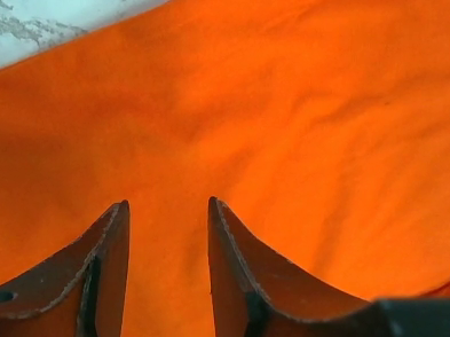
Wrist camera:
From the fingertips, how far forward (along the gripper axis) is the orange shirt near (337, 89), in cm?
7.2 cm

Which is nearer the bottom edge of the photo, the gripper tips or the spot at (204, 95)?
the gripper tips

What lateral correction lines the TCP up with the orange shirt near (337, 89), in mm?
77 mm to the right

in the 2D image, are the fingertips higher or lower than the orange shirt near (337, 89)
lower

